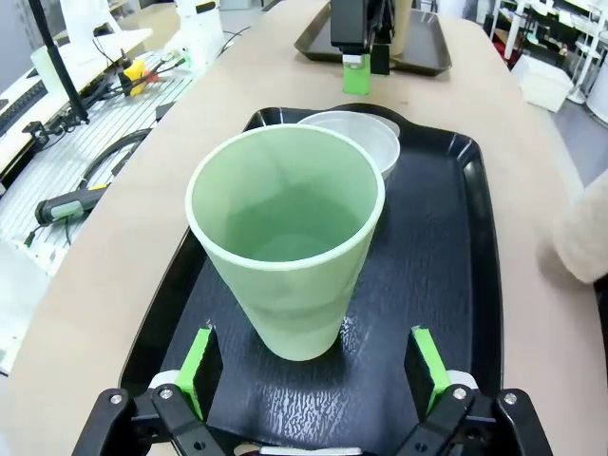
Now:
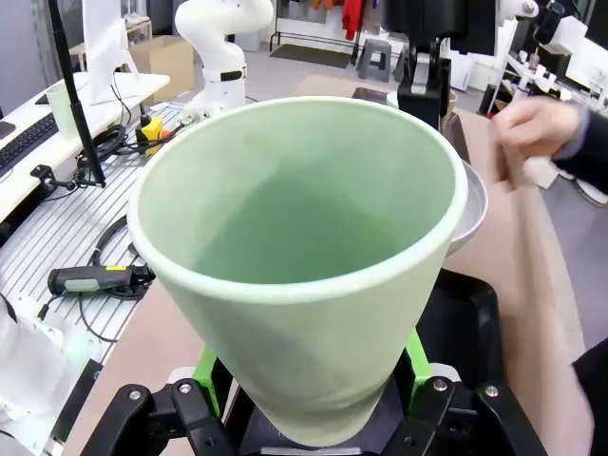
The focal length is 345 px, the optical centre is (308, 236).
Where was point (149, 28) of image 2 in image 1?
[137, 2]
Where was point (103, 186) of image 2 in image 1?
[87, 124]
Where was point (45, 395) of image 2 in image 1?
[27, 315]
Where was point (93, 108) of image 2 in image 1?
[80, 68]
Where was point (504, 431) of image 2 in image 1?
on the gripper
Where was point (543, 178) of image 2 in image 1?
[551, 102]
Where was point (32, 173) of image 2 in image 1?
[24, 130]
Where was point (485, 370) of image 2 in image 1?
[475, 222]
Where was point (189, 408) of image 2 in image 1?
on the gripper
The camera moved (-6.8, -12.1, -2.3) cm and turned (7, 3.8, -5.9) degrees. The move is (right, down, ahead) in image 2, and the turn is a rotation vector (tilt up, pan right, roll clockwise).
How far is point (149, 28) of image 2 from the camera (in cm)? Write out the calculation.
In image 1: (137, 2)
Lens distortion: too large to triangulate
Depth by eye ≈ 284.0 cm
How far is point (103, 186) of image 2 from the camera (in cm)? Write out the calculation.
In image 1: (87, 124)
Lens distortion: too large to triangulate
Depth by eye ≈ 65.1 cm
